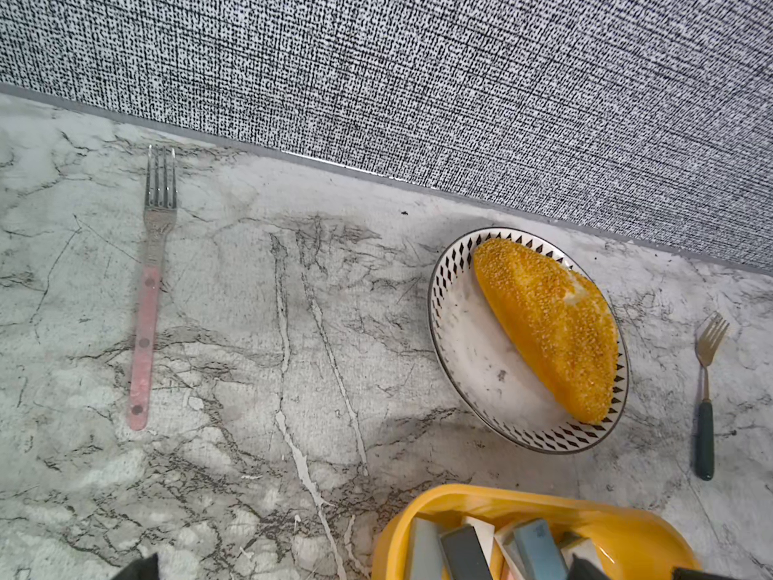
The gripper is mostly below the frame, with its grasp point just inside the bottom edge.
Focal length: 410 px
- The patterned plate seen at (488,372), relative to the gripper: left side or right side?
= right
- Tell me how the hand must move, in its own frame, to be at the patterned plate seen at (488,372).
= right: 12.1 cm, then down: 9.7 cm, then forward: 25.2 cm
